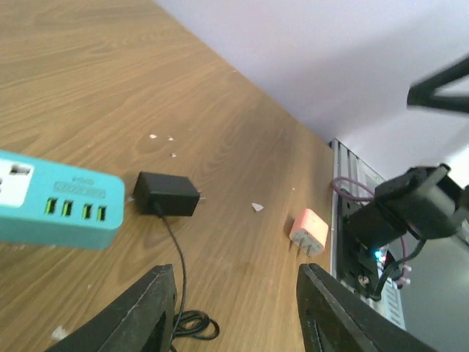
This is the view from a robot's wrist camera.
A pointer held at the teal power strip seen at (57, 204) should indicate the plug seen at (162, 194). Which way in the image does it aim horizontally, left or right? Format: JSON Answer: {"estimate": "right"}
Does a rightward nudge carry the plug seen at (162, 194) away from the centre or toward the centre of the image? Format: JSON Answer: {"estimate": "toward the centre"}
